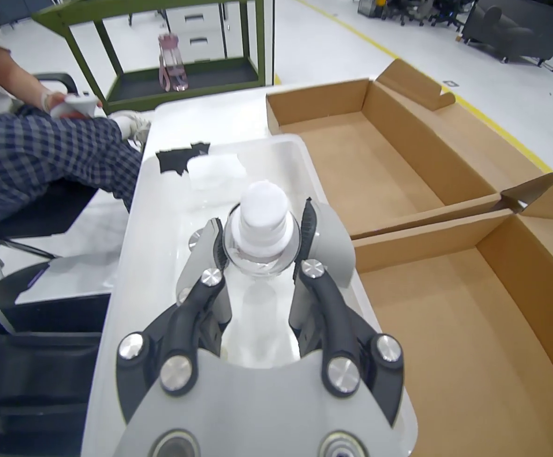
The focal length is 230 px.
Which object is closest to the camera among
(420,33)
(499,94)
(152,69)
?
(152,69)

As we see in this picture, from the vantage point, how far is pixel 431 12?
298.8 cm

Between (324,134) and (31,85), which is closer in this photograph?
(324,134)

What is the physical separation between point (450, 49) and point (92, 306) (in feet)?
12.80

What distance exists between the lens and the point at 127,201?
609mm

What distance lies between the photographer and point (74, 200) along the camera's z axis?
526 millimetres

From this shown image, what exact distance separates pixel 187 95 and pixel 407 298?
1012mm

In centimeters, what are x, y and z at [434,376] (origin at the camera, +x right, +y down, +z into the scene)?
(15.4, 14.4, 21.5)

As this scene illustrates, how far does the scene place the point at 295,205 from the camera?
331 millimetres

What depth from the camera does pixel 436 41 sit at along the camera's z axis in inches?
102.08

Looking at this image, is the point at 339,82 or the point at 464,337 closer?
the point at 464,337

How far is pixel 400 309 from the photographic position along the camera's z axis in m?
0.25

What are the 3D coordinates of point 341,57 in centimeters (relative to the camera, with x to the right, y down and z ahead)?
(67.2, -178.0, 221.5)

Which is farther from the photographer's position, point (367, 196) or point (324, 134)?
point (324, 134)

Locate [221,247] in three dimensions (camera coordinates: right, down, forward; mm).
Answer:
(-28, 9, 107)

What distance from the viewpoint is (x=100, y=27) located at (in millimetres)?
844

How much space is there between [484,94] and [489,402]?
8.569 feet

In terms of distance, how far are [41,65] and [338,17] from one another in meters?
4.04

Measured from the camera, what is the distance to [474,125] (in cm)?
45.7

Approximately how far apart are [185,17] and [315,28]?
2148mm

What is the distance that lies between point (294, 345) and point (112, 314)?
0.17m

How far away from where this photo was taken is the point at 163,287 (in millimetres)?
271

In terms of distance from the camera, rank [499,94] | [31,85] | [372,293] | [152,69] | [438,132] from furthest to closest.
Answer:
1. [499,94]
2. [152,69]
3. [31,85]
4. [438,132]
5. [372,293]
